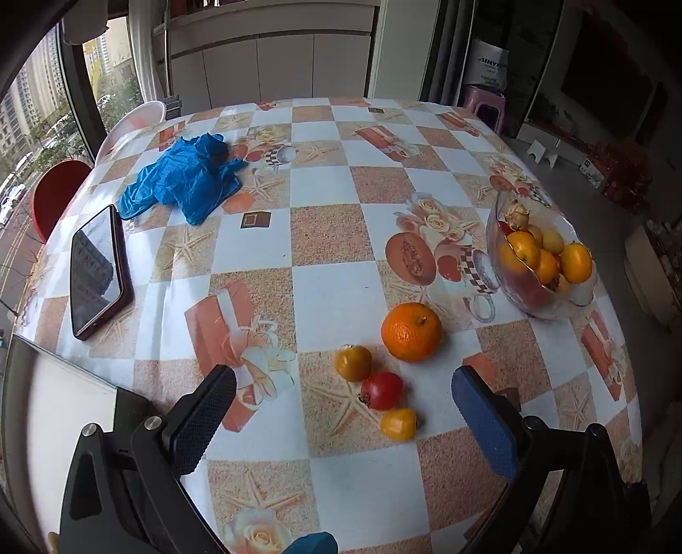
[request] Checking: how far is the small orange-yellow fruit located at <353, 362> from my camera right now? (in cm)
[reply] 14.2 cm
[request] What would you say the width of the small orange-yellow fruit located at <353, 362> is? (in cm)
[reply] 2.2 cm
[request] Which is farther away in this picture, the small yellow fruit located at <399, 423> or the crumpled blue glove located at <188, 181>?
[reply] the crumpled blue glove
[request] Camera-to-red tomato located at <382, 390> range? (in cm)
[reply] 13.5 cm
